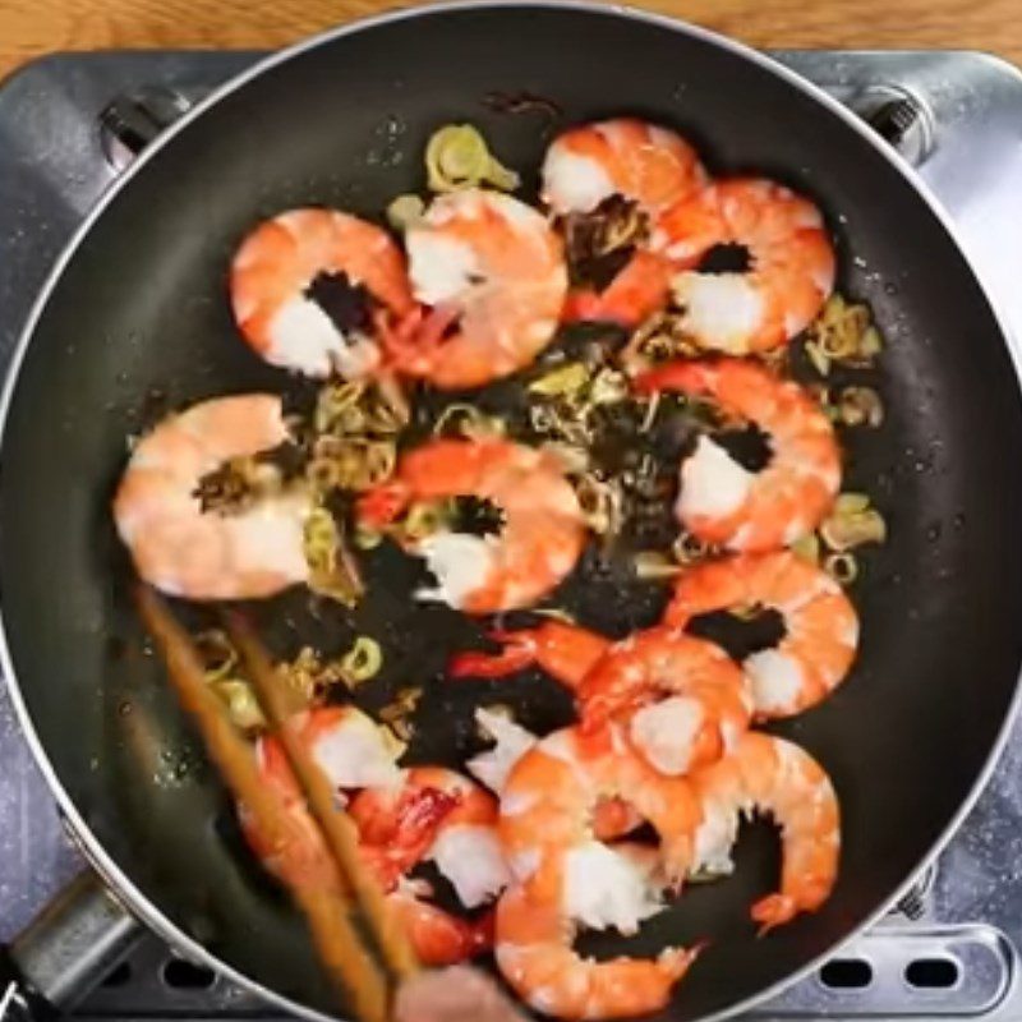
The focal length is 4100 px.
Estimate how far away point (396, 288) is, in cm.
106.8
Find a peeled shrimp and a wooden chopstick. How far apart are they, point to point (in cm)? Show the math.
Peeled shrimp: at (635, 687), depth ≈ 105.3 cm
Wooden chopstick: at (323, 801), depth ≈ 105.7 cm
Gap in the image plane ≈ 8.5 cm
Depth gap = 105.7 − 105.3 = 0.4 cm
Distance = √(gap in the image plane² + depth gap²) = √(8.5² + 0.4²) = 8.5 cm
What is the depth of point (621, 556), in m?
1.065
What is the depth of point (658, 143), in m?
1.065
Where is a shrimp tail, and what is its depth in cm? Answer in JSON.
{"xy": [496, 662], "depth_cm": 106.3}
